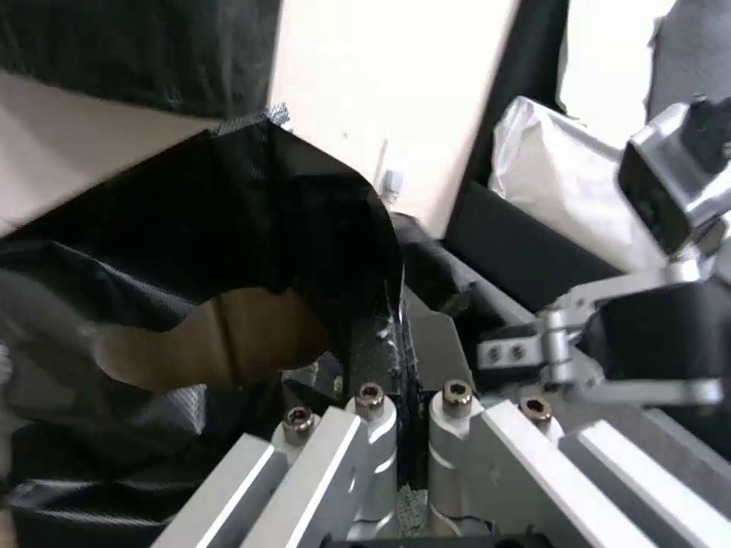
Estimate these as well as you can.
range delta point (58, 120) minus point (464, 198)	-658 mm
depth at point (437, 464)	101 mm
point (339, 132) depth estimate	598 mm
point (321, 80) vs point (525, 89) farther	point (525, 89)
